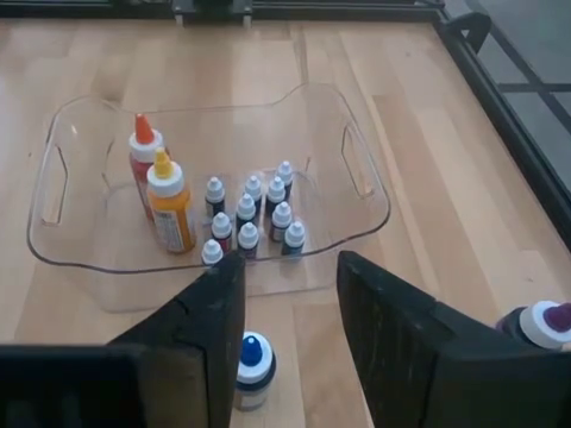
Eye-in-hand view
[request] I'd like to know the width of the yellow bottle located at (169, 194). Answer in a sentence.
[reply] I'd say 32 mm.
